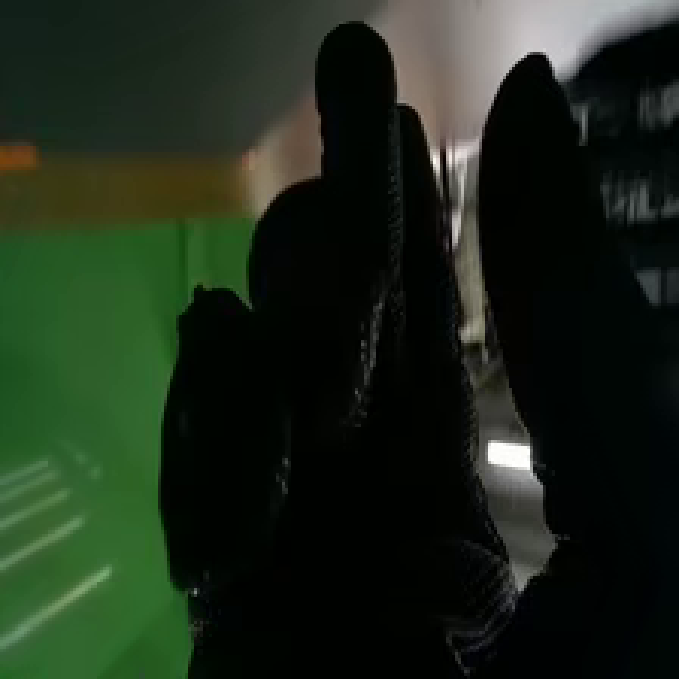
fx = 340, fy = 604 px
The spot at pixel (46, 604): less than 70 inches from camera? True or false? True
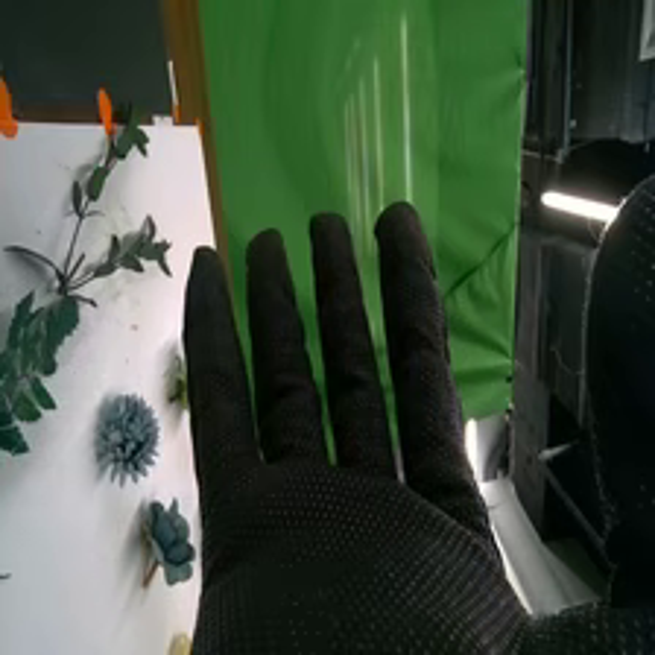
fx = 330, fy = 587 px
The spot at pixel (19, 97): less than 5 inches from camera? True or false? False
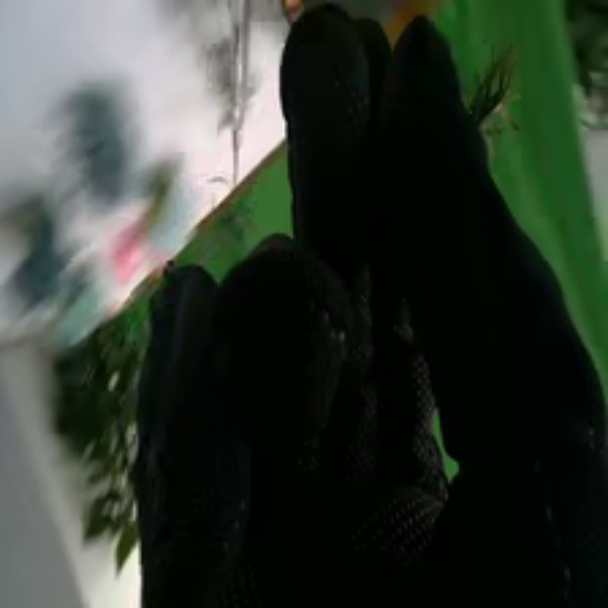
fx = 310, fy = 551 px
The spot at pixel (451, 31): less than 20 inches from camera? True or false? False
